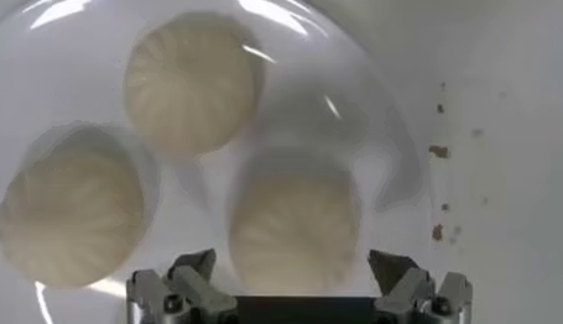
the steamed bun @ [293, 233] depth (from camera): 24 centimetres
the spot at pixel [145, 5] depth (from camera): 24 centimetres
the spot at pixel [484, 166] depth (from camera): 27 centimetres
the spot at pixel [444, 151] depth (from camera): 27 centimetres
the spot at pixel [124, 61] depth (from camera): 24 centimetres
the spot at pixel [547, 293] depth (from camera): 28 centimetres
